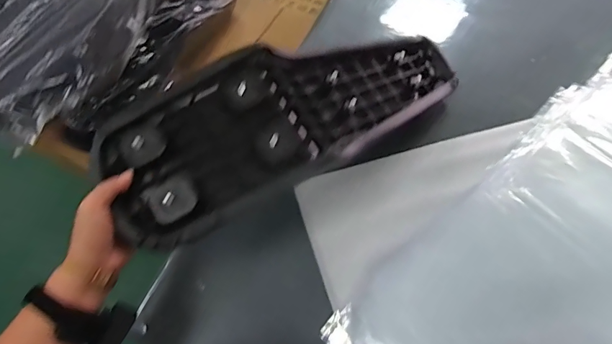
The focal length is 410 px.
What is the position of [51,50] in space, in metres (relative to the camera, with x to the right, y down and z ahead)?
(-0.489, -0.234, 0.787)

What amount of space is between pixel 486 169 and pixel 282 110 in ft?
1.20

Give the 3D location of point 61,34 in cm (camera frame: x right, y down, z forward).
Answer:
(-49.1, -27.6, 82.3)

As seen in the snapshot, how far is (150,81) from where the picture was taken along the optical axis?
3.338 ft

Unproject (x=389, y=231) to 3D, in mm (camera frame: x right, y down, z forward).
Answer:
(132, 94, 652)

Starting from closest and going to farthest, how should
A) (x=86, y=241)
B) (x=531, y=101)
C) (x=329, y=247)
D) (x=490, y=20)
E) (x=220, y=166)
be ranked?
(x=86, y=241) < (x=220, y=166) < (x=329, y=247) < (x=531, y=101) < (x=490, y=20)

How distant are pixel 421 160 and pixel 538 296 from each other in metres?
0.27

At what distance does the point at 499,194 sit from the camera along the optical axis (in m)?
0.66

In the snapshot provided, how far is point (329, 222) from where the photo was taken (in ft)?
2.18

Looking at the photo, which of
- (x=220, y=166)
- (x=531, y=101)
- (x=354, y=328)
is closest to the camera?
(x=220, y=166)

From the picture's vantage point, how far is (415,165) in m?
0.69

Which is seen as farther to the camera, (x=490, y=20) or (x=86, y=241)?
(x=490, y=20)

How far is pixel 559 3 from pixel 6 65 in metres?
1.12

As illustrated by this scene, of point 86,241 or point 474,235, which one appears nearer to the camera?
point 86,241

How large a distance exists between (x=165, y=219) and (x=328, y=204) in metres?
0.28

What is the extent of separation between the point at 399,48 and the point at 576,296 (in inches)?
18.49

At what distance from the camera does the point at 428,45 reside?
0.75 metres

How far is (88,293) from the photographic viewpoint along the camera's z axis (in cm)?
44.1

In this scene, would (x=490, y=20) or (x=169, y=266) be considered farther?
(x=490, y=20)

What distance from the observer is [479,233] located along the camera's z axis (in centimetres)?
63.9

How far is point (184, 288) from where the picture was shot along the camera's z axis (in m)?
0.63

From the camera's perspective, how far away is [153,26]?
3.290ft

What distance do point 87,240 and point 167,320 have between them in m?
0.23
